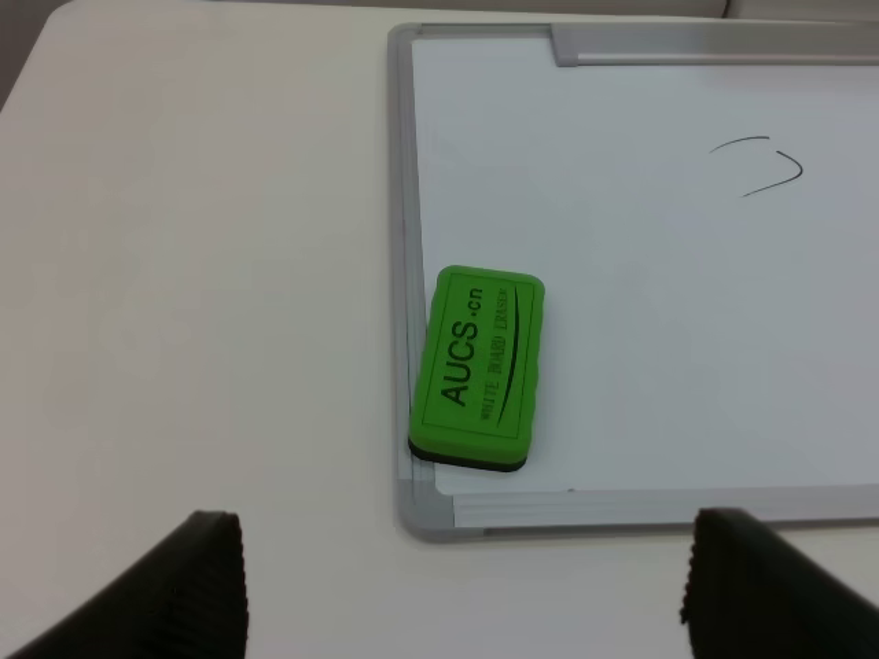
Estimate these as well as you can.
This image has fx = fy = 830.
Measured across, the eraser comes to 5.6 cm.
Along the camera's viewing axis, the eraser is 40.9 cm out.
